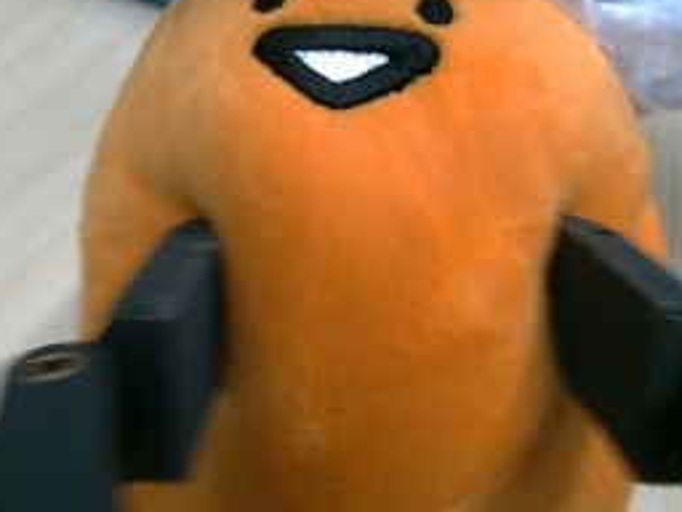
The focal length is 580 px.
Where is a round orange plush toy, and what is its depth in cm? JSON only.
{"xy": [371, 113], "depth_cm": 8.2}
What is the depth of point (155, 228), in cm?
9.1
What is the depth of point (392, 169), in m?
0.080
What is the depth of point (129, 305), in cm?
6.5
